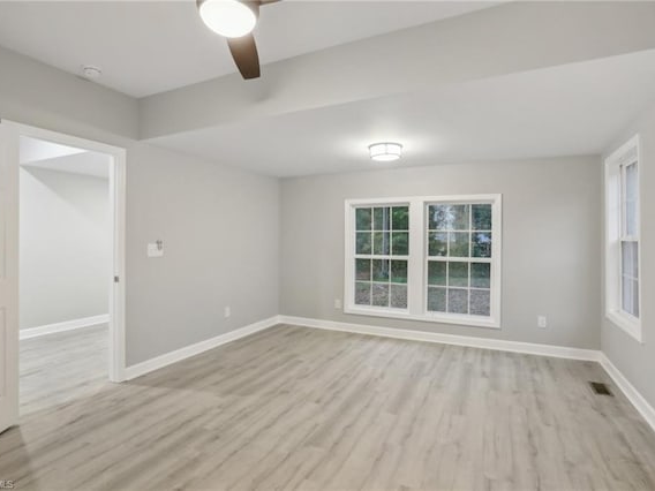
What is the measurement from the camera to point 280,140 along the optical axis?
3487 millimetres

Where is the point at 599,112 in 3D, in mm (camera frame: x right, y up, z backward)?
(2089, 1024, -2679)

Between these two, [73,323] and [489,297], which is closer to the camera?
[489,297]

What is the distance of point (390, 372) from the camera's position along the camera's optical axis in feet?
11.8

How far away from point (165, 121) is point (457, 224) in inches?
143

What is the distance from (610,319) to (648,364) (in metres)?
1.01

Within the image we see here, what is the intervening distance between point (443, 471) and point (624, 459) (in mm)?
1160

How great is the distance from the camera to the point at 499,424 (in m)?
2.57

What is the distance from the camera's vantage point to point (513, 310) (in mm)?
4258

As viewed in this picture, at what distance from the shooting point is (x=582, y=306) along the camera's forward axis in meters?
3.96

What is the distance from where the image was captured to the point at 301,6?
2116 mm

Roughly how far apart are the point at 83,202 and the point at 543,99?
6.22 metres

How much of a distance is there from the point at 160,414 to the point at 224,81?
2756 mm

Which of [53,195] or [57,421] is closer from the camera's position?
[57,421]

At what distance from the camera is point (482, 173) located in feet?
14.5

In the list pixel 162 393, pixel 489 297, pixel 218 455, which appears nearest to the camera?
pixel 218 455

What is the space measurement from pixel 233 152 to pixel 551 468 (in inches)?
153

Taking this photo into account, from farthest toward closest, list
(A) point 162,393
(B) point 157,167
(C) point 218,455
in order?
(B) point 157,167 → (A) point 162,393 → (C) point 218,455

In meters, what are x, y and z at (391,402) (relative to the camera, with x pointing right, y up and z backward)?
(0.54, -1.31, -2.93)

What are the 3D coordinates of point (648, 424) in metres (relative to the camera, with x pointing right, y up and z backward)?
(2.33, -1.30, -2.52)

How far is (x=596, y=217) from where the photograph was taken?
12.8ft

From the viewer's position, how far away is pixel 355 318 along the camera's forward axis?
17.0 feet

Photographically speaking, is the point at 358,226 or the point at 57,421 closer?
the point at 57,421
